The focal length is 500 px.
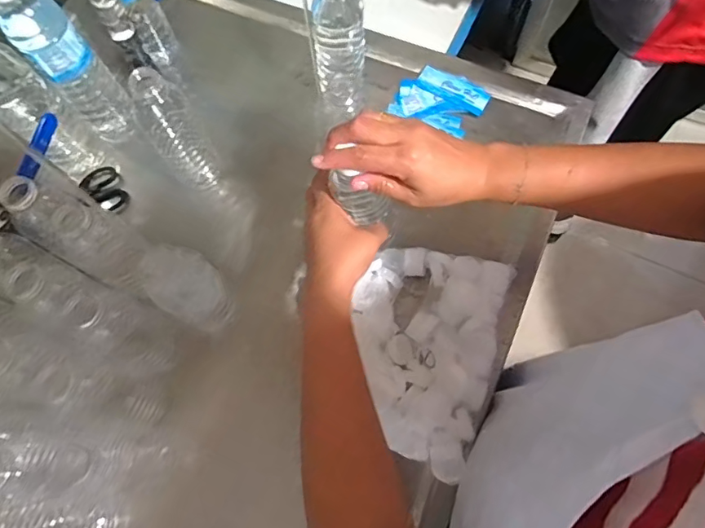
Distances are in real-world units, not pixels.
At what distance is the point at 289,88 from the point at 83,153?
0.269m

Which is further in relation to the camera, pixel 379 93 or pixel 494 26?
pixel 494 26

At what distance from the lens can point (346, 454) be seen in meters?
0.360

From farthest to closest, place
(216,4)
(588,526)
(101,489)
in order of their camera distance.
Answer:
1. (216,4)
2. (101,489)
3. (588,526)

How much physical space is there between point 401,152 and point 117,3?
36.5cm

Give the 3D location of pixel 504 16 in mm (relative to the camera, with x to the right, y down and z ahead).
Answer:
(479, -780, 1566)

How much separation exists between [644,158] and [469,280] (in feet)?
0.651

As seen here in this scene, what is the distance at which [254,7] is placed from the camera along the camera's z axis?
70.9cm

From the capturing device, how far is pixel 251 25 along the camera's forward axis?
0.703m

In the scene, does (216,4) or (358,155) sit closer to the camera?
(358,155)

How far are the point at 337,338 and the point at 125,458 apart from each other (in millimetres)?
273

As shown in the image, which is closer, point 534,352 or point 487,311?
point 487,311

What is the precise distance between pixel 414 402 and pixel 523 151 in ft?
0.838

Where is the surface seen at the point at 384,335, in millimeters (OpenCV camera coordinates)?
(34, 75, 523)

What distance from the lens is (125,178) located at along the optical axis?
63.3 cm

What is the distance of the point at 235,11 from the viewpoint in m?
0.709

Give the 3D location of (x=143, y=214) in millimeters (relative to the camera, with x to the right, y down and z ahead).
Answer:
(-261, -62, 621)

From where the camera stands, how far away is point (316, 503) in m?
0.335

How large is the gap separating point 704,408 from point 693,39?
587 millimetres

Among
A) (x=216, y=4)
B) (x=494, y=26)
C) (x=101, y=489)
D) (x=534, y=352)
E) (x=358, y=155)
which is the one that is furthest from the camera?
(x=494, y=26)

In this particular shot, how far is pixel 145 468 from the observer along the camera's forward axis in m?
0.510

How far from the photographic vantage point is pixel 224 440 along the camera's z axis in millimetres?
545

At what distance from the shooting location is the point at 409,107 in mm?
636
